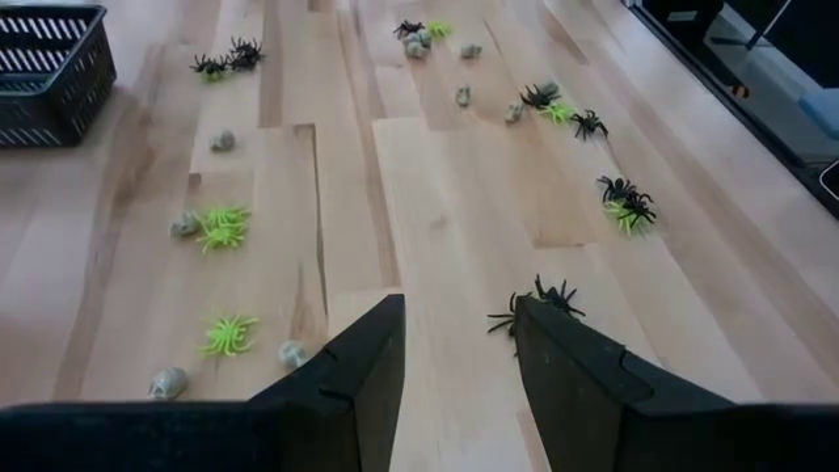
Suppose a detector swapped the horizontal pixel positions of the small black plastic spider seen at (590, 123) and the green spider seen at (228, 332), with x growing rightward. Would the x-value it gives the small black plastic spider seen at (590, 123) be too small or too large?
Too small
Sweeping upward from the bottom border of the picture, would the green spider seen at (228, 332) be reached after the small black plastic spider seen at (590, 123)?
No
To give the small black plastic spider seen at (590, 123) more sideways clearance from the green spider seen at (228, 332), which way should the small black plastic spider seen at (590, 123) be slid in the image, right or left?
Right
